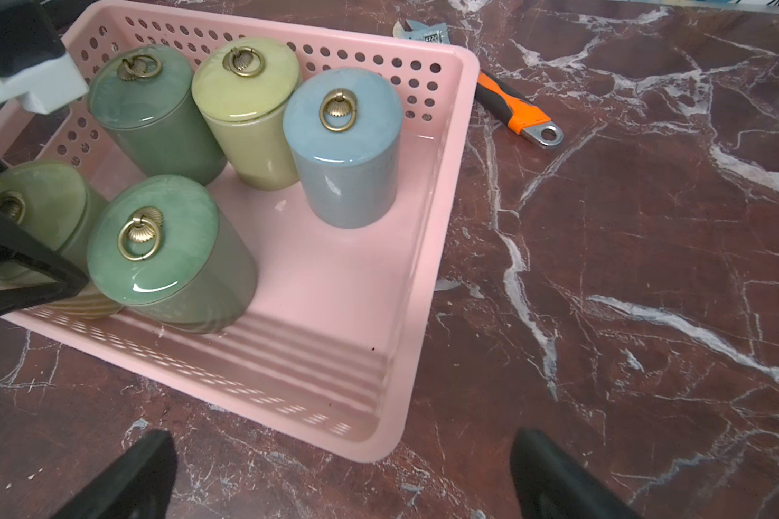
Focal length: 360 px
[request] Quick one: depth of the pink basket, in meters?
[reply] 0.191 m
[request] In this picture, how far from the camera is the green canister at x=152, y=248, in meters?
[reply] 0.196 m
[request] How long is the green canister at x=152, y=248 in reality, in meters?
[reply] 0.108 m
